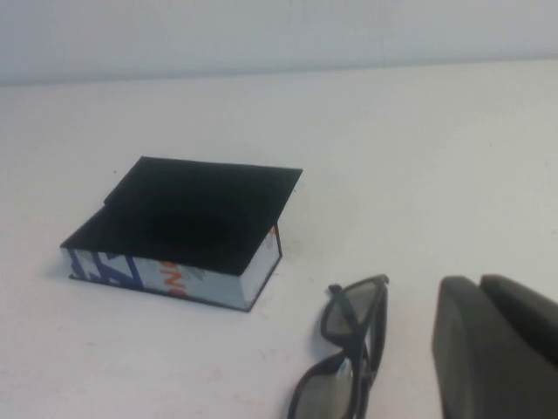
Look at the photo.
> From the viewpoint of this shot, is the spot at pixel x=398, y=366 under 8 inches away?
no
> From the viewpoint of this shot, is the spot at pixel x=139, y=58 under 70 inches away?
yes
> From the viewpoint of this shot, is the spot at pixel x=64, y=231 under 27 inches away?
yes
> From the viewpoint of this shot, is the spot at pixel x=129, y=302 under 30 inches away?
yes
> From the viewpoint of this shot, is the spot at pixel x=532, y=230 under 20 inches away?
yes
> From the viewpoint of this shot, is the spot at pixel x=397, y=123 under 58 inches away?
yes
